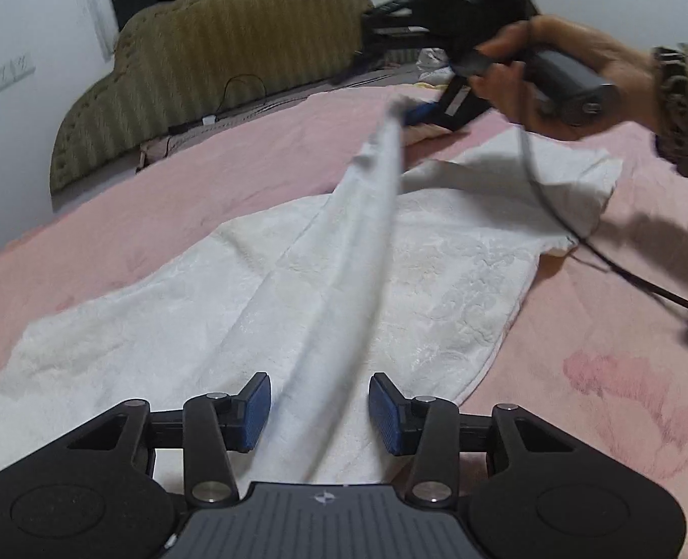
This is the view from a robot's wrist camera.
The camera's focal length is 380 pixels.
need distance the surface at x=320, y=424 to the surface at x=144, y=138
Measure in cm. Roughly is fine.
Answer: 152 centimeters.
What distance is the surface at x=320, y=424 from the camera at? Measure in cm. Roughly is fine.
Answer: 14 centimeters.
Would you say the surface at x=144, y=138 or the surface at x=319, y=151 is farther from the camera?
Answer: The surface at x=144, y=138.
